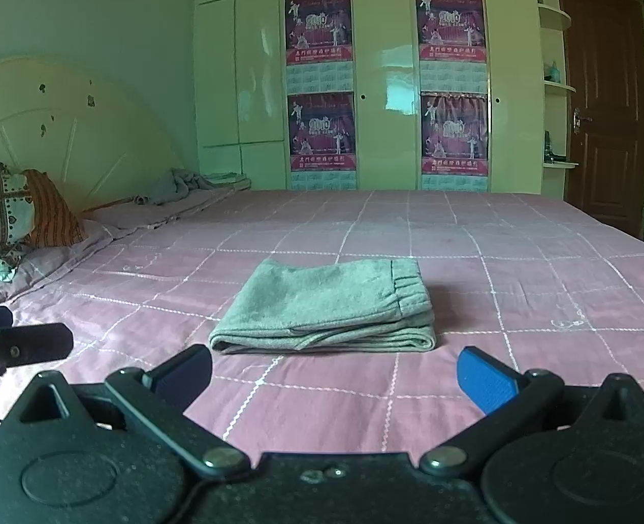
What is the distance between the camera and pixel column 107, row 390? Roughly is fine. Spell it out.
Eighty millimetres
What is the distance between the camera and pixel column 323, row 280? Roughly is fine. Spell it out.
Six hundred thirty-four millimetres
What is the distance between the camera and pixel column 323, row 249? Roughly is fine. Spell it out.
Eight hundred sixty-five millimetres
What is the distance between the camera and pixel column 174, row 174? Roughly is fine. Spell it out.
One thousand six hundred twenty-three millimetres
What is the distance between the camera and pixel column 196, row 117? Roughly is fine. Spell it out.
Two thousand one hundred ninety-one millimetres
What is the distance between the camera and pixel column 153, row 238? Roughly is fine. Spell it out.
One thousand thirty-two millimetres
